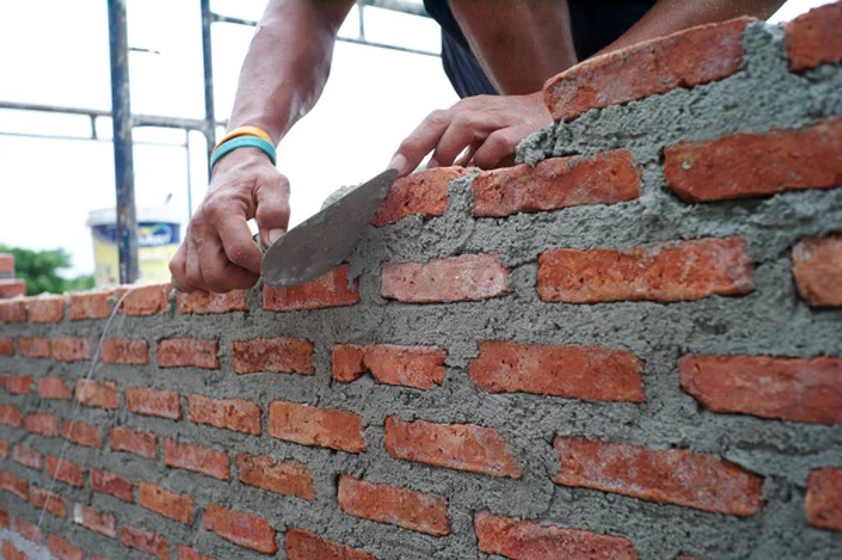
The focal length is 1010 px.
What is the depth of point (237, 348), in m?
1.072
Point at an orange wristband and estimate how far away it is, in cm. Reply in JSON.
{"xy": [244, 134], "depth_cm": 105.6}
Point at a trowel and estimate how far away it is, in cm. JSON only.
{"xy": [324, 236], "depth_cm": 87.8}
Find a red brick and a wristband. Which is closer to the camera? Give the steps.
Red brick: pixel (660, 476), depth: about 73.1 cm
Wristband: pixel (243, 143), depth: about 104.3 cm
Depths: 73.1 < 104.3
Closer to the camera: red brick
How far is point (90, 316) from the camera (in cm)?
133.6
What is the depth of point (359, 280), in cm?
93.0
